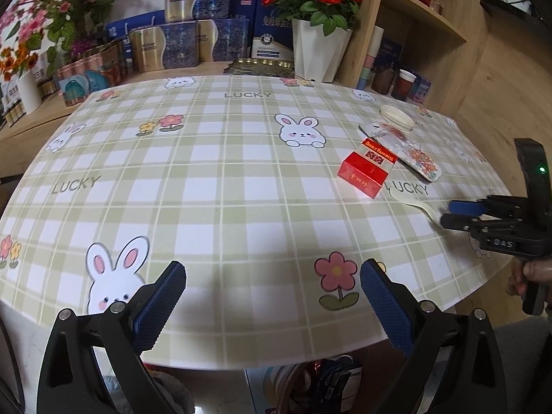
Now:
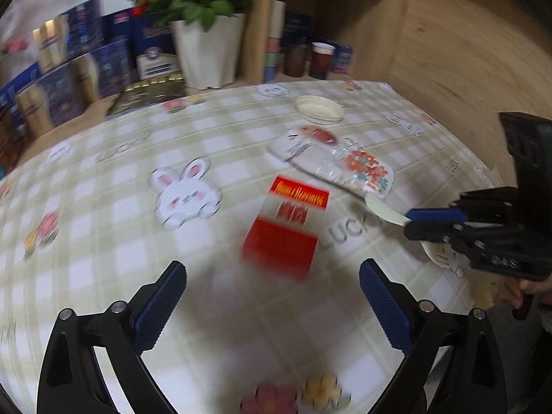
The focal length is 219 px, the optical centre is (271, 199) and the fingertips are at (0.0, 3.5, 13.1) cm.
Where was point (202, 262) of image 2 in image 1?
[311, 167]
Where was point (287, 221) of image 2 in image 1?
[371, 159]
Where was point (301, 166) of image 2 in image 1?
[380, 142]
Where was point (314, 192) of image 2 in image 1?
[388, 153]
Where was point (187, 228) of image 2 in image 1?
[303, 148]
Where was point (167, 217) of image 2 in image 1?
[288, 139]
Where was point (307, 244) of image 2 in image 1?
[381, 174]
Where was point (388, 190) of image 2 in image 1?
[435, 179]
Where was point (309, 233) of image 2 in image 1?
[383, 169]
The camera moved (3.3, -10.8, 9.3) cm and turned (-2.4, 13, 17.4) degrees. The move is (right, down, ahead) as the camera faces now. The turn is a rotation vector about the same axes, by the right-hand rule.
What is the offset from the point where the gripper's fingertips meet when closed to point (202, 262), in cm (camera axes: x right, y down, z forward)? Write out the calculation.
In image 1: (311, 167)
Lens distortion: small
Without the rotation = (311, 167) rotated by (2.4, -13, -17.4) degrees = (249, 155)
Disparity in y = 155 − 262 = -107 px
Pixels from centre = 155 − 199 = -44 px
Depth = (focal length × move down − pixels from centre × move ahead) / disparity = (219 × (-10.8) − (-44) × 9.3) / (-107) = (-2365.2 − (-409.2)) / (-107) = -1956 / (-107) = 18.3 cm
Right of the camera ≈ -6.2 cm
Down from the camera ≈ 5.7 cm
Offset = (right, down, depth) − fingertips = (-6.2, 5.7, 18.3) − (0.0, 3.5, 13.1) = (-6.2, 2.2, 5.2) cm
Between the fingers? no
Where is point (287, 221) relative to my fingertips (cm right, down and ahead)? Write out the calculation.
In image 1: (371, 159)
Lens distortion: too large to triangulate
Depth ≈ 18.3 cm
Right of the camera = (x − centre x) × depth / focal length = (287 − 271) × 18.3 / 219 = 1.3 cm
Down from the camera = (y − centre y) × depth / focal length = (221 − 199) × 18.3 / 219 = 1.8 cm
Offset = (right, down, depth) − fingertips = (1.3, 1.8, 18.3) − (0.0, 3.5, 13.1) = (1.3, -1.7, 5.2) cm
Between the fingers? no
